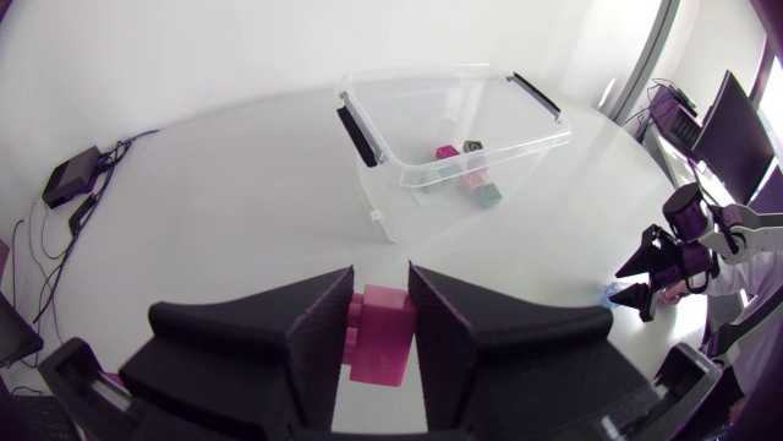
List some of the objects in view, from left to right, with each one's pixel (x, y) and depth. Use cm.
clear plastic storage box: [437, 148], 48.9 cm
light blue object: [452, 170], 24.6 cm
light blue object: [488, 195], 40.0 cm

